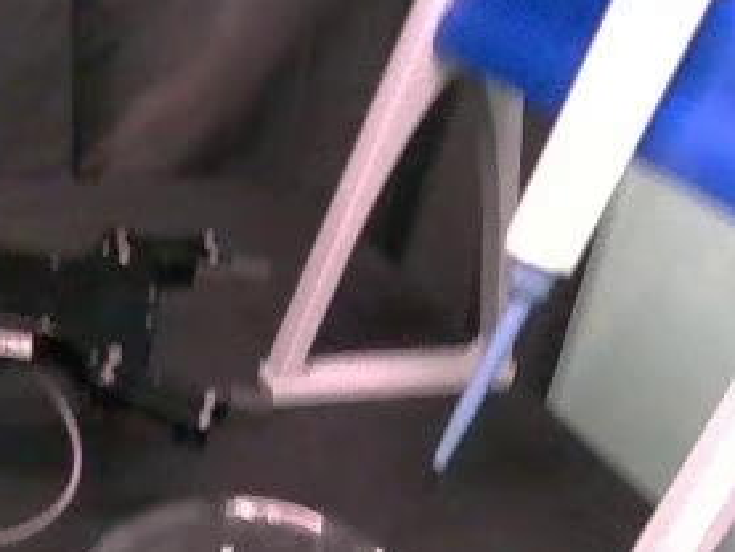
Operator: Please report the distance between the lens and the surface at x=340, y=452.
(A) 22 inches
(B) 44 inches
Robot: A
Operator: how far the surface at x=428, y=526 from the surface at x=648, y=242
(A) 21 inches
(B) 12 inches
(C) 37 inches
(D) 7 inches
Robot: A
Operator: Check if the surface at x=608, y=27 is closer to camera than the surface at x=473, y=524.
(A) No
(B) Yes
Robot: B
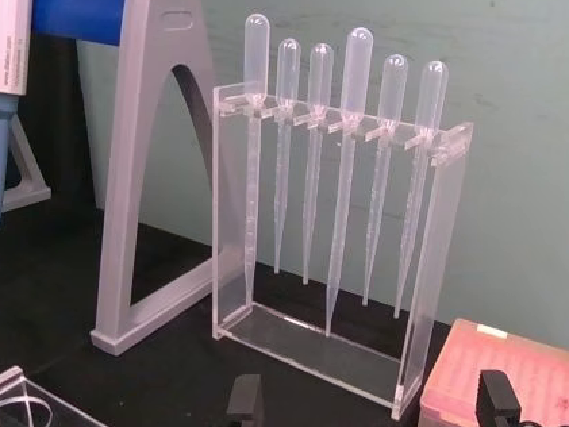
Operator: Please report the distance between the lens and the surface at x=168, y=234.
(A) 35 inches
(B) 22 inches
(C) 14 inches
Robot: B
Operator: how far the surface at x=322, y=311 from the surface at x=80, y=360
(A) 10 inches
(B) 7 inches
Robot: B
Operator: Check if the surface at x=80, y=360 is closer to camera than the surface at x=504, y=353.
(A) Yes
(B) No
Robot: B
